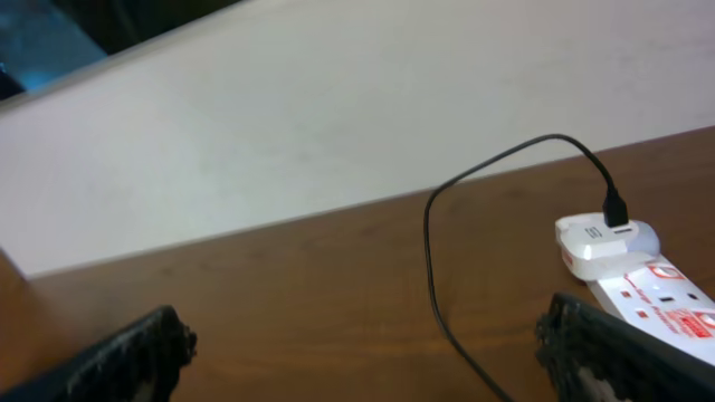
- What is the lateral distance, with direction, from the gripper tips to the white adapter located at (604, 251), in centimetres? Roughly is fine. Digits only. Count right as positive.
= +21
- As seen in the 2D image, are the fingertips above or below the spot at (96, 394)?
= above
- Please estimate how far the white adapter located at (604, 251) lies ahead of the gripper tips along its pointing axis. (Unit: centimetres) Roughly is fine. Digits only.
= 18
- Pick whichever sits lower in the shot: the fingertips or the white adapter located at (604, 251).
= the fingertips
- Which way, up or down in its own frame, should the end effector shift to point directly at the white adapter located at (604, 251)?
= down
